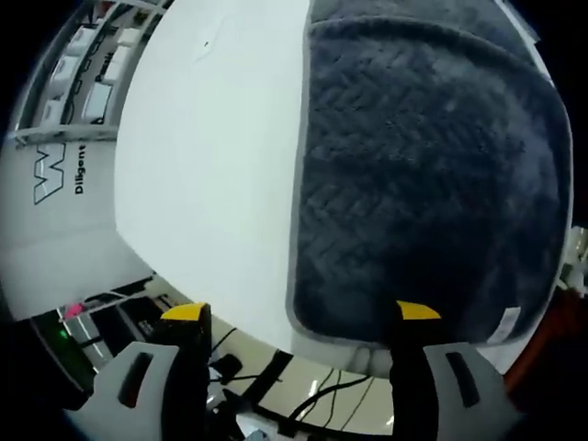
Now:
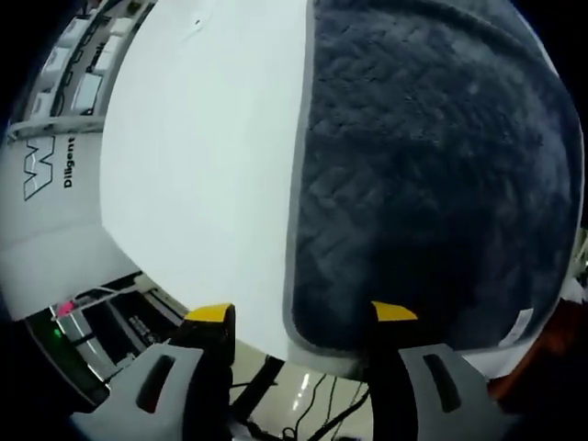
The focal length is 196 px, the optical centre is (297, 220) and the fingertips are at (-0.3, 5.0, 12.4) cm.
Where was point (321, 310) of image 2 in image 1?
[318, 304]
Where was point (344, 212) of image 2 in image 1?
[334, 222]
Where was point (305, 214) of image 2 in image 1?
[304, 222]
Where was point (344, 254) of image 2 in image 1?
[337, 255]
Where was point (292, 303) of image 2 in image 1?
[294, 297]
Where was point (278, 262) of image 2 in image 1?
[281, 261]
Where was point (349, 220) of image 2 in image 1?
[339, 227]
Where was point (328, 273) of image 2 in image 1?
[323, 272]
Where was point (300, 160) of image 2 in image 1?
[299, 179]
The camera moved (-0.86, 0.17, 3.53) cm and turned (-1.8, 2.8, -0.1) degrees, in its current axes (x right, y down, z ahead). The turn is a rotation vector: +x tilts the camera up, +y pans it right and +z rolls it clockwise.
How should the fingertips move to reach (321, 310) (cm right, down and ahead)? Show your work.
In image 1: (318, 304)
Lens distortion: small
Without the rotation = (318, 304) rotated by (1.8, -2.8, 0.1) degrees = (308, 297)
Shift in x = 308 - 321 = -13 px
Pixels from centre = 308 - 297 = 11 px
Depth = (focal length * move right - pixels from centre * move ahead) / shift = (196 * (-0.86) - 11 * 3.53) / (-13) = (-168.56 - 38.83) / (-13) = -207.39 / (-13) = 16.0 cm
Right of the camera ≈ 2.1 cm
Down from the camera ≈ 8.1 cm
Offset = (right, down, depth) - fingertips = (2.1, 8.1, 16.0) - (-0.3, 5.0, 12.4) = (2.4, 3.1, 3.6) cm
If I closed now, would that point be between the fingertips? no
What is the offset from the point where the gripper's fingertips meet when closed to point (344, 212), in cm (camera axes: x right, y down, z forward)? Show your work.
In image 1: (334, 222)
Lens distortion: small
Without the rotation = (334, 222) rotated by (1.8, -2.8, 0.1) degrees = (324, 216)
Shift in x = 324 - 344 = -20 px
Pixels from centre = 324 - 297 = 27 px
Depth = (focal length * move right - pixels from centre * move ahead) / shift = (196 * (-0.86) - 27 * 3.53) / (-20) = (-168.56 - 95.31) / (-20) = -263.87 / (-20) = 13.2 cm
Right of the camera = (x - centre x) * depth / focal length = (344 - 297) * 13.2 / 196 = 3.2 cm
Down from the camera = (y - centre y) * depth / focal length = (212 - 220) * 13.2 / 196 = -0.5 cm
Offset = (right, down, depth) - fingertips = (3.2, -0.5, 13.2) - (-0.3, 5.0, 12.4) = (3.5, -5.5, 0.8) cm
If I closed now, would that point be between the fingertips? no
